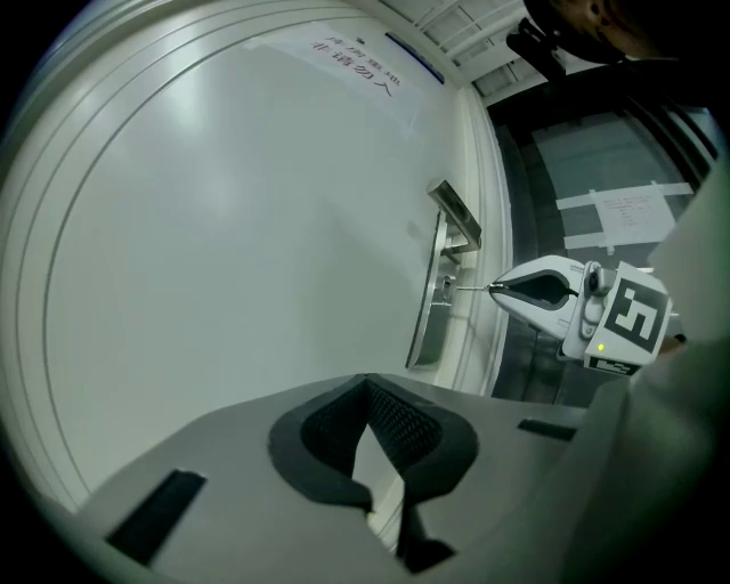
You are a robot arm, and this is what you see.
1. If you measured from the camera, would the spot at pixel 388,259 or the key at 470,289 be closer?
spot at pixel 388,259
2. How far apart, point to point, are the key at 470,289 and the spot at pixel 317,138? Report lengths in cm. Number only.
31.4
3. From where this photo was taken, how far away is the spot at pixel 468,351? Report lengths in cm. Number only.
25.9
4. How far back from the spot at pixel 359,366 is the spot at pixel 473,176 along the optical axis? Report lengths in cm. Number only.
14.5
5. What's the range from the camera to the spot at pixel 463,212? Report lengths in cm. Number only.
18.6
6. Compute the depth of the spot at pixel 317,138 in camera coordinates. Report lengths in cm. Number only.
15.4
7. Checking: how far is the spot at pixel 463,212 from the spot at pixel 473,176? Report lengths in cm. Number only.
26.9
